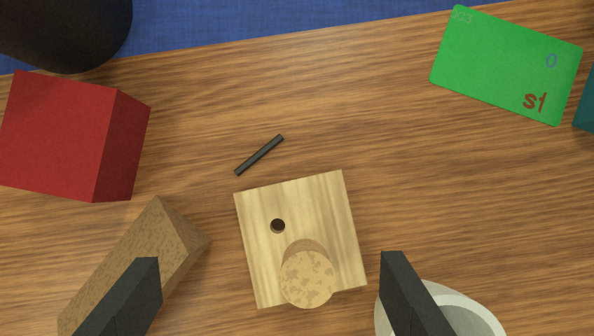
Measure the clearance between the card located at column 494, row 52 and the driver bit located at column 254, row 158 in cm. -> 10 centimetres
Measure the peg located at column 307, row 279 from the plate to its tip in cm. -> 4 centimetres
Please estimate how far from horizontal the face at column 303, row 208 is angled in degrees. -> 0 deg
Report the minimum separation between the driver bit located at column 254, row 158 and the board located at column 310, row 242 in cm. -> 1 centimetre
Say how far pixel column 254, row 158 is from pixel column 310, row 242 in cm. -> 6 centimetres
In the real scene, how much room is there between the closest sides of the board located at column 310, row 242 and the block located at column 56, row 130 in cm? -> 6 centimetres
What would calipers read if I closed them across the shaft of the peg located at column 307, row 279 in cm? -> 3 centimetres
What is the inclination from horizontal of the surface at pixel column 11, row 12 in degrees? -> 89 deg
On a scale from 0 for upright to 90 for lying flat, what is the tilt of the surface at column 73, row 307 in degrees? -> 42 deg
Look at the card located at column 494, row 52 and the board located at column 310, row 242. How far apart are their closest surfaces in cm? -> 8 centimetres
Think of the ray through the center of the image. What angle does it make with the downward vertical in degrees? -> 3 deg
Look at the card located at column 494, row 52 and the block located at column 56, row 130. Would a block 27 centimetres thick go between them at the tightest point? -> no
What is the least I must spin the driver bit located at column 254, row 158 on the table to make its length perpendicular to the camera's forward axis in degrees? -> 39 deg
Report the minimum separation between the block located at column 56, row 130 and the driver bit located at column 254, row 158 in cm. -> 6 centimetres
